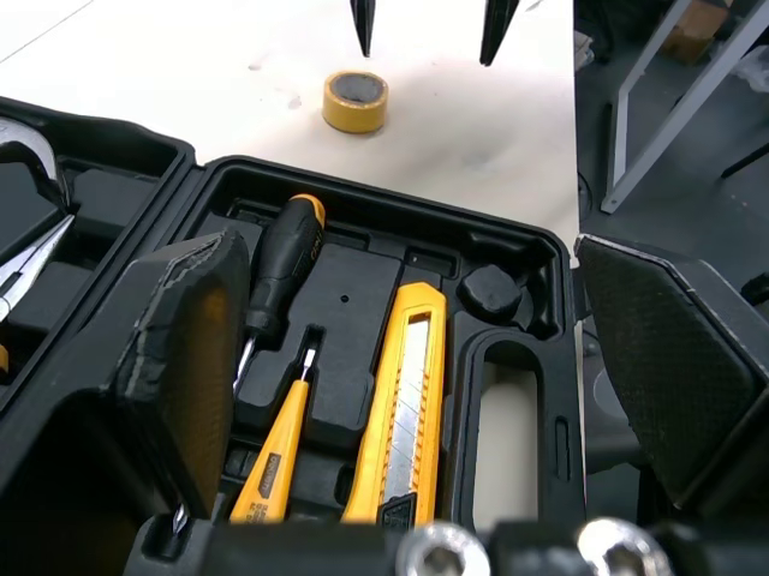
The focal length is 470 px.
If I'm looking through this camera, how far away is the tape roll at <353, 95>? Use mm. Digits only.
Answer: 338
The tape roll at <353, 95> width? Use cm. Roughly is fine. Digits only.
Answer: 4
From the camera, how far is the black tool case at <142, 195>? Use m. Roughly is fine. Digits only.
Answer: 0.22
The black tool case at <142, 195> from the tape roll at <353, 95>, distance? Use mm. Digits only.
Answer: 176
